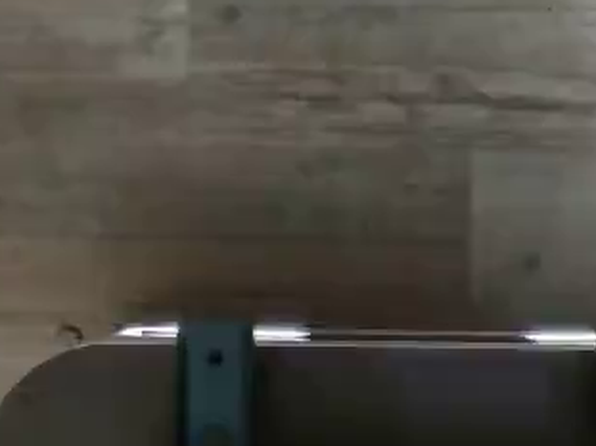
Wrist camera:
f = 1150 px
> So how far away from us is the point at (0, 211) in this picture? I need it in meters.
about 1.015m
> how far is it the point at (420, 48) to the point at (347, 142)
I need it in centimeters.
about 10.2cm
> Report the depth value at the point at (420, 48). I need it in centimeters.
about 98.1cm
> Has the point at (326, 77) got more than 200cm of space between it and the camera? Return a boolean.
false
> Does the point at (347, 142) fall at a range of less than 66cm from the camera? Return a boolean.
false
